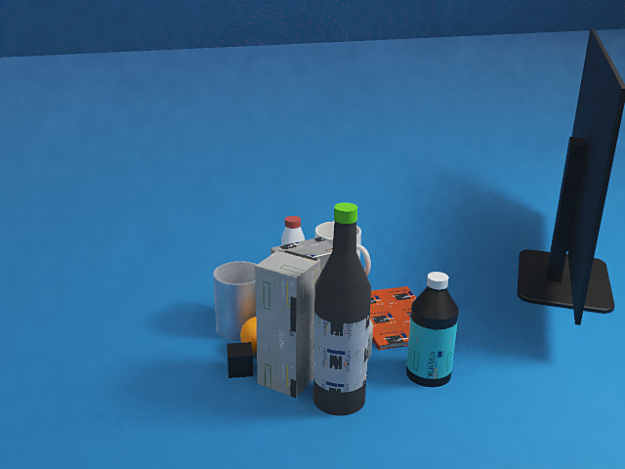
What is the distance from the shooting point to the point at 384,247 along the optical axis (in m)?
1.490

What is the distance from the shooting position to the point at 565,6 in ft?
14.412

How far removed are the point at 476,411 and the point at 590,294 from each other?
1.420 ft

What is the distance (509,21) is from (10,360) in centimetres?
391.4

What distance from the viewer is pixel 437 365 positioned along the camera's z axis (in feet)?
3.384

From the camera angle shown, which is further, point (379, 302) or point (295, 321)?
point (379, 302)

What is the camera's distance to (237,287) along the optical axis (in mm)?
1113

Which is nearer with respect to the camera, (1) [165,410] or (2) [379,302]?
(1) [165,410]

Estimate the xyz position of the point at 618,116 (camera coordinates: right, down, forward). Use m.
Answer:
(0.411, -0.158, 0.939)

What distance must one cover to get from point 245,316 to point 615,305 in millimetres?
678

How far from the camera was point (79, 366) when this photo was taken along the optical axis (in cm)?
108.2

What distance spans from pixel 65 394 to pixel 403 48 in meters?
3.163

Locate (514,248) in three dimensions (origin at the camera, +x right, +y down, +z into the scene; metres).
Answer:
(0.431, 0.030, 1.494)

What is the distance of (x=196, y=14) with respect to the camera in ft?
11.940

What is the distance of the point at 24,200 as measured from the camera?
170.5cm

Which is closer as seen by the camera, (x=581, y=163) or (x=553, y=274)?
(x=581, y=163)

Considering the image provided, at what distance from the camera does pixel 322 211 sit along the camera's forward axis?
1669 millimetres

